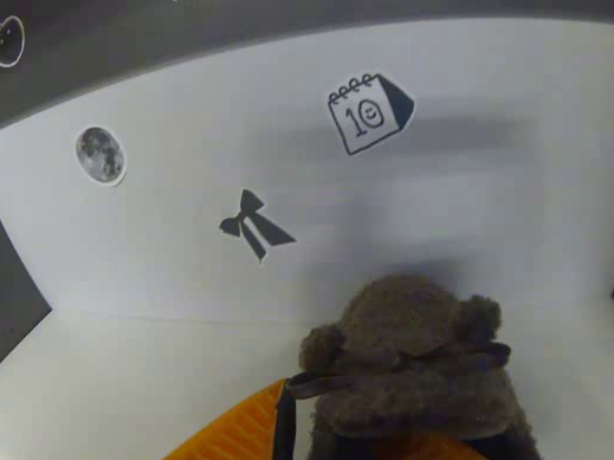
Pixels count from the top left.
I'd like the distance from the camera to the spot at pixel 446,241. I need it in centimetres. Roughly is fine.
It's 20 cm away.
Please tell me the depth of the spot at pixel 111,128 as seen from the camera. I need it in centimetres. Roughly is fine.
20 cm, roughly.
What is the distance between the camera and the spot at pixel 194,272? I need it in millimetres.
Around 249 mm.
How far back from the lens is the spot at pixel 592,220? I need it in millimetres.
The spot at pixel 592,220 sits about 179 mm away.
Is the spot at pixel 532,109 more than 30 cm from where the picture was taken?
no
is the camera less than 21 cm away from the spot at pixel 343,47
yes
